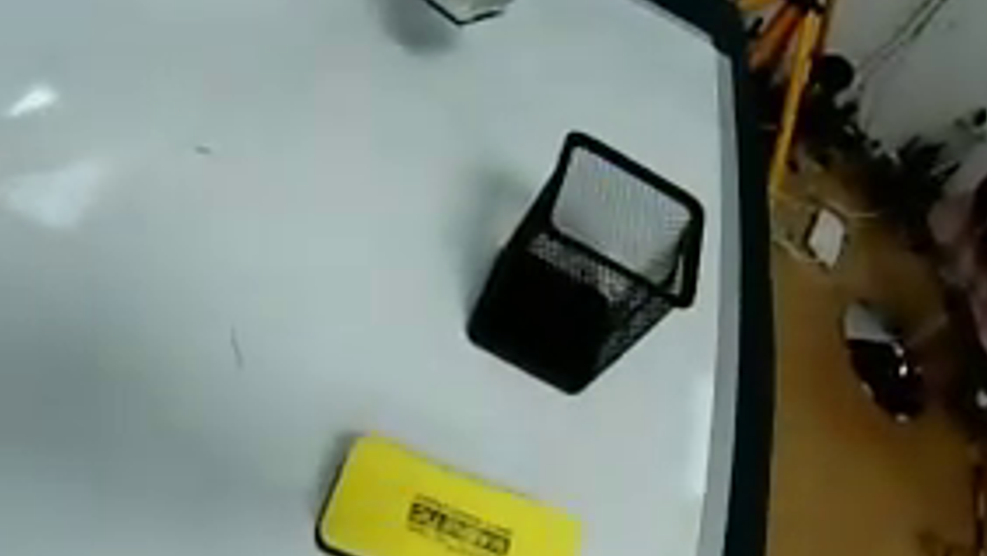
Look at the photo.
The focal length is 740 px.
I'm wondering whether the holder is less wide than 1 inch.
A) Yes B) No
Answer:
B
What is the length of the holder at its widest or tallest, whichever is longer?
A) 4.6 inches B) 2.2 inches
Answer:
A
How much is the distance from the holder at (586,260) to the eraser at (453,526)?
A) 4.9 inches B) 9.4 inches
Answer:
A
